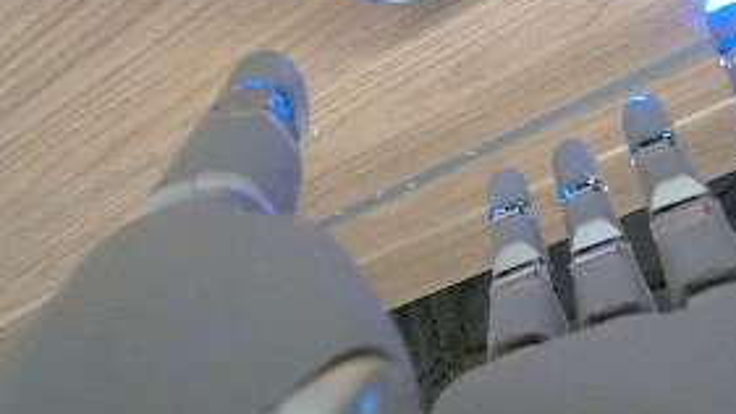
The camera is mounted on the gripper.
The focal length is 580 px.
3D dist the point at <184, 95> to the point at <1, 352> (inches) = 14.4
distance camera to the point at <184, 95> (inches) = 11.4
the point at <119, 32>-the point at <333, 82> closer to camera = point at <119, 32>
straight-line distance the point at <108, 161> to the point at <404, 43> (inches) = 6.5
the point at <404, 43> camera range (inches) = 11.0
